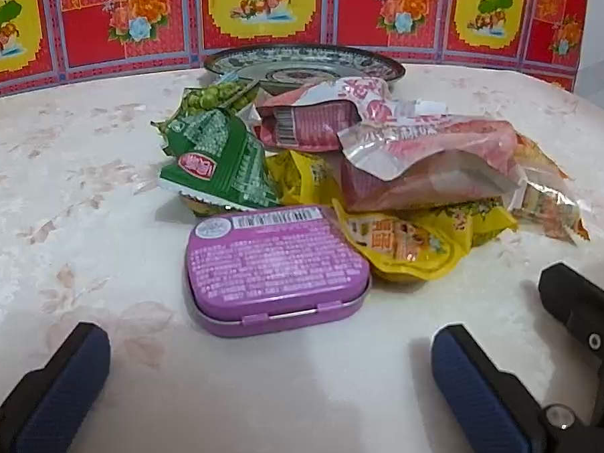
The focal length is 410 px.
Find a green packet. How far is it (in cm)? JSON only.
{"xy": [219, 166], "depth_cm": 15.8}
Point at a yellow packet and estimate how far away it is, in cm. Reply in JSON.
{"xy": [405, 248], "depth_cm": 13.0}
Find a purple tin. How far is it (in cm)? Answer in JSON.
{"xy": [275, 269], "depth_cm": 12.4}
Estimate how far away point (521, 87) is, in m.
0.351
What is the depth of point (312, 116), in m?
0.202
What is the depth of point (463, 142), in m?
0.131
